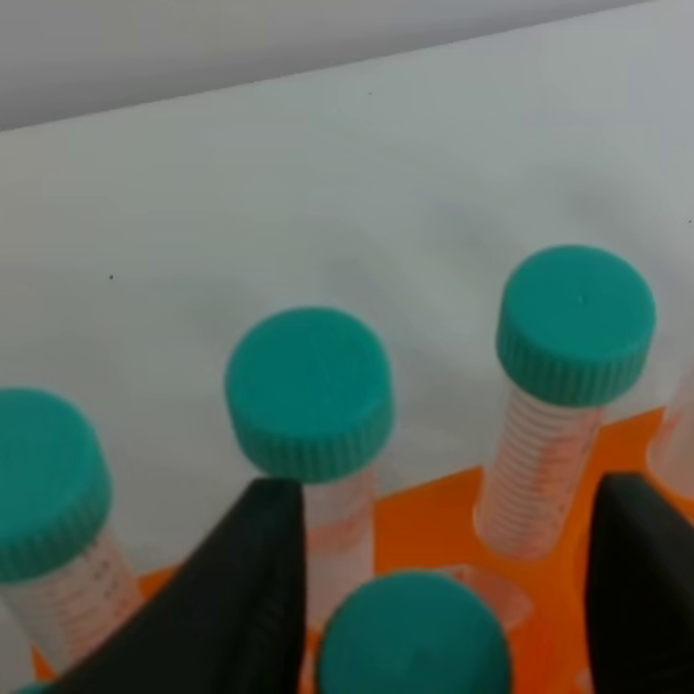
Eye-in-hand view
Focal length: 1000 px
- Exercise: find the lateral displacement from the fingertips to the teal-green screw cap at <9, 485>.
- left: 47mm
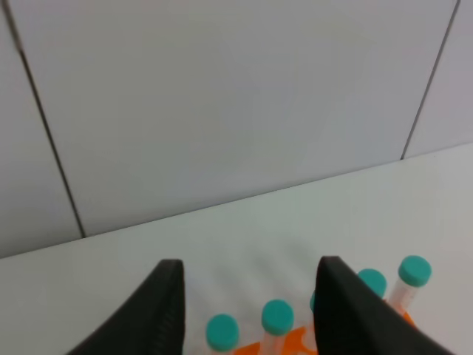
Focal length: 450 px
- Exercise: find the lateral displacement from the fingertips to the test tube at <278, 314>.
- right: 21mm
